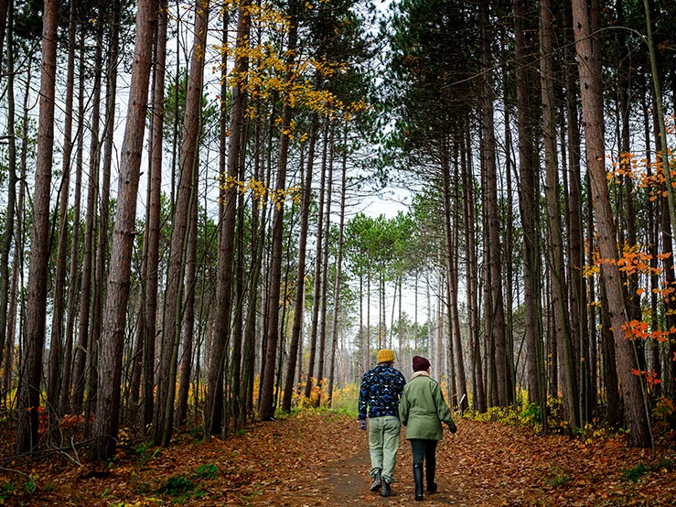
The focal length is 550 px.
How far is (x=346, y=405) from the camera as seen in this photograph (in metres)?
26.4

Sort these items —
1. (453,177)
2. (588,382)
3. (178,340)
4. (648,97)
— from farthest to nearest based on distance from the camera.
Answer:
1. (453,177)
2. (648,97)
3. (588,382)
4. (178,340)

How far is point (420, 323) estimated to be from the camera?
64.1m

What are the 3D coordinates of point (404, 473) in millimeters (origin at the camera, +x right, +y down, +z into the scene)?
(979, 3204, 7950)

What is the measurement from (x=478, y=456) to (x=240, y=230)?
585cm

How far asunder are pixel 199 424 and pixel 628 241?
33.0 ft

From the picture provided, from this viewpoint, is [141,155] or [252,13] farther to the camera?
[252,13]

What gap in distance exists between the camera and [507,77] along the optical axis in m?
12.9

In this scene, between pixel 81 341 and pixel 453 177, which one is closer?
pixel 81 341

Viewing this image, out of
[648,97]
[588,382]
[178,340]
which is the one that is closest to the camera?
[178,340]

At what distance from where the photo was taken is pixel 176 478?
20.6ft

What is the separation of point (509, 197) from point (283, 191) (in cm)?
431

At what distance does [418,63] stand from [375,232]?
1684 cm

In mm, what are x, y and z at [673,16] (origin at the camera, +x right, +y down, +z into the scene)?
(6376, -4511, 10040)

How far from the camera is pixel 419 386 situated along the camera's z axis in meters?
6.30

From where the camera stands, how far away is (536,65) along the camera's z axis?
12.7m

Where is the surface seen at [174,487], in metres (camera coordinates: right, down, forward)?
(-1.78, 2.56, 6.14)

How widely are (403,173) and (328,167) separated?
2683 millimetres

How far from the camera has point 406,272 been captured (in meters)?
36.8

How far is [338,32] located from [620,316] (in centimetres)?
953

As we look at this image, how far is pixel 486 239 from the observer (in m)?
15.1

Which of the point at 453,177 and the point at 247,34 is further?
the point at 453,177

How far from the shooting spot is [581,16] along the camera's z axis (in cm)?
850
